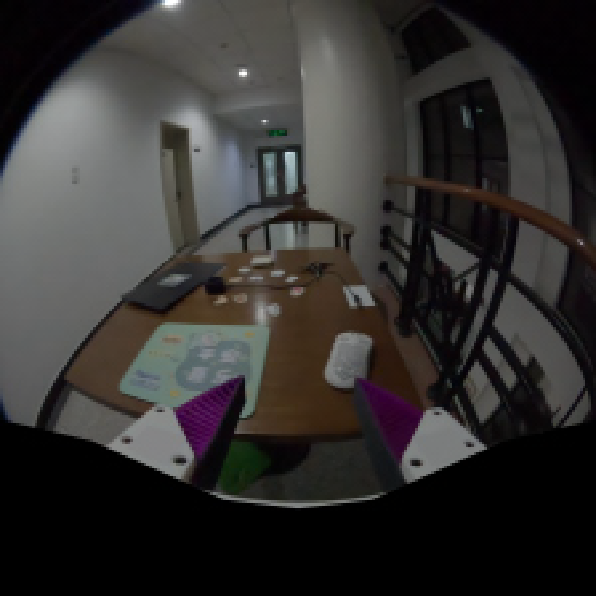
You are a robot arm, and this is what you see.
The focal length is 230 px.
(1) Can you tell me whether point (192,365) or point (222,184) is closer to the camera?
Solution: Point (192,365)
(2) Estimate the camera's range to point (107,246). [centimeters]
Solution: 156.2 cm
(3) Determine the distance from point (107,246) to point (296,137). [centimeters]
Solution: 614.0 cm
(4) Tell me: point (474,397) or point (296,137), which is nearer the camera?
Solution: Point (474,397)
